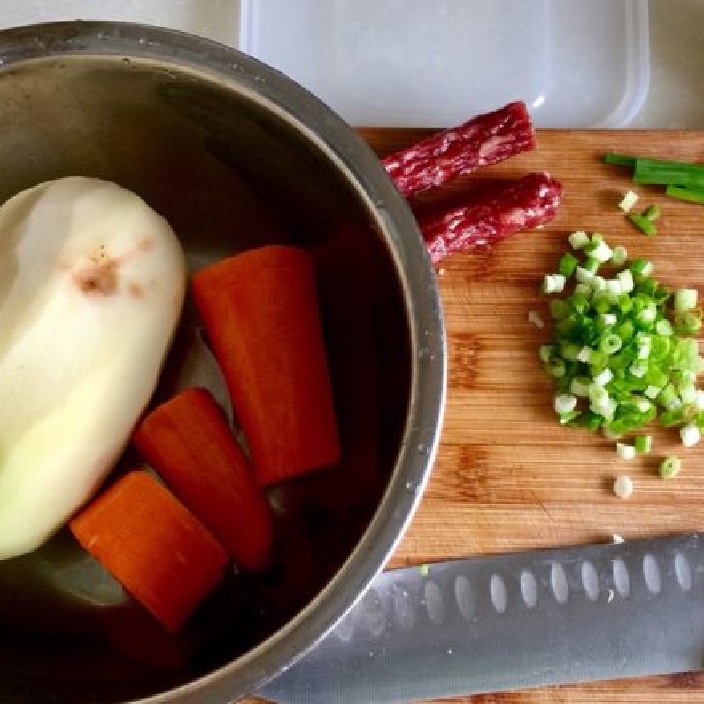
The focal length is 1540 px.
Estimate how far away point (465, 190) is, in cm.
59.2
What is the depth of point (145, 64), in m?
0.514
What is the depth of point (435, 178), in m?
0.581
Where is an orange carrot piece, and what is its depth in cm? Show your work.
Position in the image: (271, 358)
Endpoints: (246, 252), (300, 473)
Size in the image = √((300 − 246)² + (473 − 252)²) = 228 px
True size ≈ 8.1 cm
Distance from the camera = focal length × true size / size in the image = 1540 × 8.1 / 228 = 54.7 cm
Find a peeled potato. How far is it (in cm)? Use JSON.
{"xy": [28, 371], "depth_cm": 50.8}
